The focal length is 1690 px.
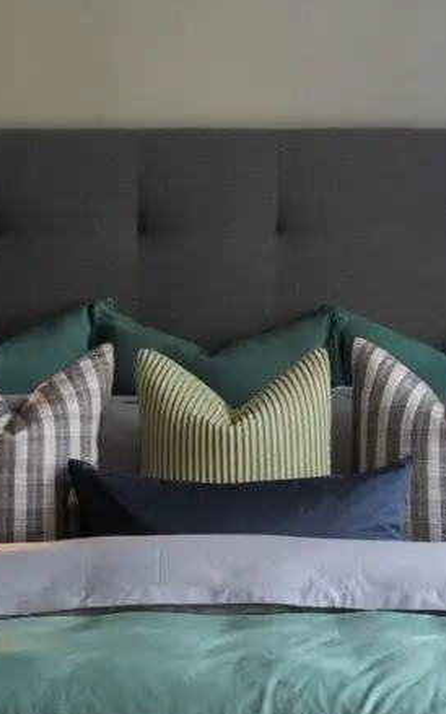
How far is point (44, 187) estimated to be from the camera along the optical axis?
4.32 m

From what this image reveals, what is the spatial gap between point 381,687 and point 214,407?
5.44ft

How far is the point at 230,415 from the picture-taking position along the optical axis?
3753 millimetres

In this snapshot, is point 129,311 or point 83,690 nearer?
point 83,690

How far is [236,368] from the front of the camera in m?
4.11

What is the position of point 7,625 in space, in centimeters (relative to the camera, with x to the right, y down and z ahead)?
(-33, 41, 257)

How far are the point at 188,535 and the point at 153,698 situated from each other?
811 millimetres

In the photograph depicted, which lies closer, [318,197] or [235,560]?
[235,560]

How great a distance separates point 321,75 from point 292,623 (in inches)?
87.4

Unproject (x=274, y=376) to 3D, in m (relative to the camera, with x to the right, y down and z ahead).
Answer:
(0.12, 0.05, 4.10)

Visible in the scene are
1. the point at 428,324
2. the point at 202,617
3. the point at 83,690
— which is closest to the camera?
the point at 83,690

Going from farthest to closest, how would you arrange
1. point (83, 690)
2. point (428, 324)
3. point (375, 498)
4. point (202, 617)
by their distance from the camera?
point (428, 324) > point (375, 498) > point (202, 617) > point (83, 690)

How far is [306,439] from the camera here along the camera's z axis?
374cm

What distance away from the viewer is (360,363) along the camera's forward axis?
3.90 m

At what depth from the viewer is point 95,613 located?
268 centimetres

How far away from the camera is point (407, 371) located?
389 cm

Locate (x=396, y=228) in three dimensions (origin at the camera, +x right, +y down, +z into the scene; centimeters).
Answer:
(44, -32, 432)

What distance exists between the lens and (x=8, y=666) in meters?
2.24

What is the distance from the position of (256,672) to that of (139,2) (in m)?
2.61

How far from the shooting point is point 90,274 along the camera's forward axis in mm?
4319

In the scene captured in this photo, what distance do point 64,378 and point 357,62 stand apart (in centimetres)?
123

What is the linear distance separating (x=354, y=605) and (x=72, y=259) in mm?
1847
